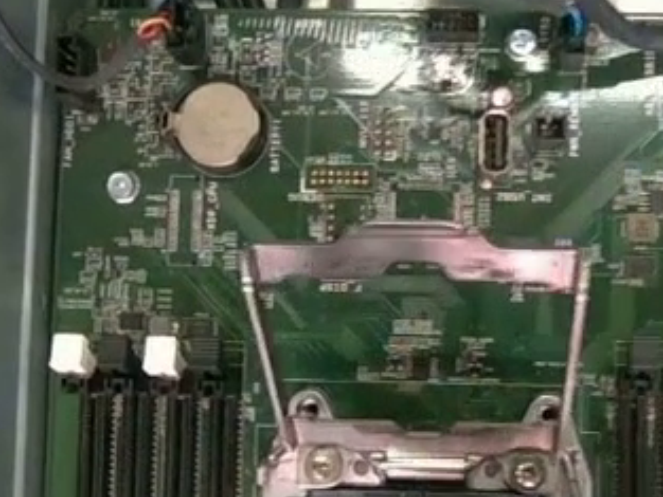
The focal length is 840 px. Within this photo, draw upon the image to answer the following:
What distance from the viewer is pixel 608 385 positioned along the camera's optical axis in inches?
7.32

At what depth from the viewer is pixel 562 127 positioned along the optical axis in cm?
18.9

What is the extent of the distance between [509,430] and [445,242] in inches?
1.81

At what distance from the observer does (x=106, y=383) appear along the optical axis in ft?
0.65

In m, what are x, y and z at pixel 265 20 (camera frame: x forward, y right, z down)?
(0.211, -0.015, -0.055)

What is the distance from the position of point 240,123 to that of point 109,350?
0.194ft

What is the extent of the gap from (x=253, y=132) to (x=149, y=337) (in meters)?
0.05

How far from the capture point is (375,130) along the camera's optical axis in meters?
0.20

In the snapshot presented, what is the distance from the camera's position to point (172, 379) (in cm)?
19.8

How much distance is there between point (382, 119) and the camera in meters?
0.20

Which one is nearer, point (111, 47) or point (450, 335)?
point (450, 335)

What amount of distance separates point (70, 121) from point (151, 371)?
0.07 meters

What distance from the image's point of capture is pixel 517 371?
190 mm

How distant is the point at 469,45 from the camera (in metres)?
0.20

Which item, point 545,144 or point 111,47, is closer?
point 545,144

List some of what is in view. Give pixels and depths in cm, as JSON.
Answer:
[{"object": "cover", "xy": [409, 246], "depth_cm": 19.7}]

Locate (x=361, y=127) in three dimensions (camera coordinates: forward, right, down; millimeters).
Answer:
(204, 8, -29)
